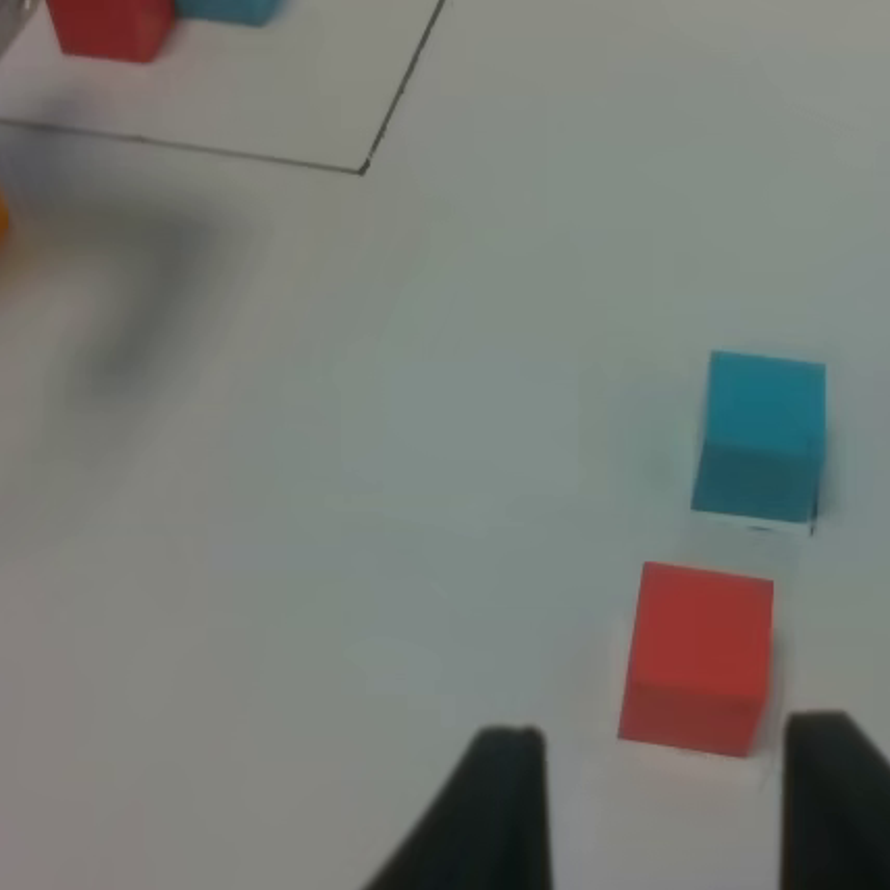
What is the distance between the camera and the red block at pixel (697, 678)? -> Roughly 342mm.
Compute the lateral displacement of the red block at pixel (697, 678) from the center of the fingertips. -> 22mm to the right.
If the end effector travels 600mm straight along where it's pointed, does it stop short of the blue block at pixel (762, 460)? -> No.
